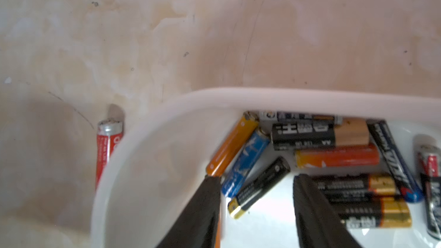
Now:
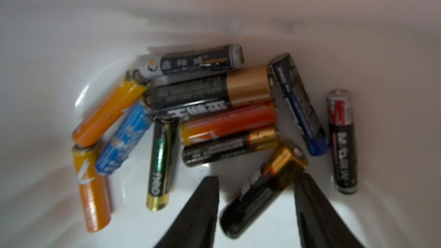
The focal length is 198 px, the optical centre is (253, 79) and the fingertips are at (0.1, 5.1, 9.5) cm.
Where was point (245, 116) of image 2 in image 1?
[352, 153]
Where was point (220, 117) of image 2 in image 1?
[331, 150]
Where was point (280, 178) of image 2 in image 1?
[385, 215]
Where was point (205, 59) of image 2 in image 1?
[314, 116]
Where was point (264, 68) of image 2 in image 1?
[366, 124]
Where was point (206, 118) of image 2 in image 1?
[319, 150]
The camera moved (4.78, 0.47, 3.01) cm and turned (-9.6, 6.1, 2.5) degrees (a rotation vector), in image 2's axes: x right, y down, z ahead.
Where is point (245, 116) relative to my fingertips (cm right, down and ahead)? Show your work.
Same point in image 1: (352, 153)
Lens distortion: small
With the camera's turn undone = (352, 153) rotated by (9.6, -6.1, -2.5) degrees = (325, 111)
Parallax in x = 325 - 245 = 80 px
Pixels from centre = 325 - 253 = 72 px
Depth = (focal length * move right - pixels from centre * move ahead) / parallax = (198 * 4.78 - 72 * 3.01) / 80 = (946.44 - 216.72) / 80 = 729.72 / 80 = 9.1 cm
Right of the camera = (x - centre x) * depth / focal length = (245 - 253) * 9.1 / 198 = -0.4 cm
Down from the camera = (y - centre y) * depth / focal length = (116 - 79) * 9.1 / 198 = 1.7 cm
From the fingertips = (right, down, depth) - fingertips = (-0.4, 1.7, 9.1) - (0.1, 5.1, 9.5) = (-0.5, -3.4, -0.4) cm
Between the fingers? no
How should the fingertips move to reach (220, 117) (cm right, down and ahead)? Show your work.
Same point in image 1: (331, 150)
Lens distortion: small
With the camera's turn undone = (331, 150) rotated by (9.6, -6.1, -2.5) degrees = (307, 110)
Parallax in x = 307 - 220 = 87 px
Pixels from centre = 307 - 253 = 54 px
Depth = (focal length * move right - pixels from centre * move ahead) / parallax = (198 * 4.78 - 54 * 3.01) / 87 = (946.44 - 162.54) / 87 = 783.9 / 87 = 9.0 cm
Right of the camera = (x - centre x) * depth / focal length = (220 - 253) * 9.0 / 198 = -1.5 cm
Down from the camera = (y - centre y) * depth / focal length = (117 - 79) * 9.0 / 198 = 1.7 cm
From the fingertips = (right, down, depth) - fingertips = (-1.5, 1.7, 9.0) - (0.1, 5.1, 9.5) = (-1.6, -3.4, -0.5) cm
Between the fingers? no
